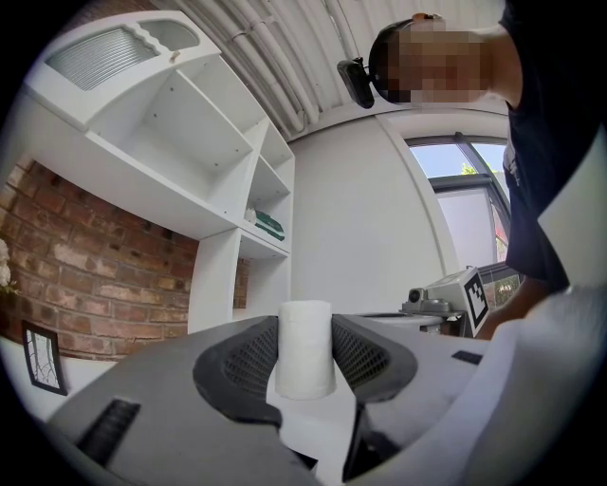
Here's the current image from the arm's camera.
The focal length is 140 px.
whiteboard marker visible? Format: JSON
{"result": false}
Next: depth of the surface at x=201, y=147 minus depth of the surface at x=413, y=297. Measure in cm. A rough figure will do. Format: JSON
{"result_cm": 27}
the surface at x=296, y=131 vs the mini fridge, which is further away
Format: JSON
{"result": null}
Which is nearer in depth, the surface at x=191, y=196 or the surface at x=378, y=220? Format: JSON
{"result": "surface at x=191, y=196"}
The roll: less than 20 cm from camera? Format: JSON
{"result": true}
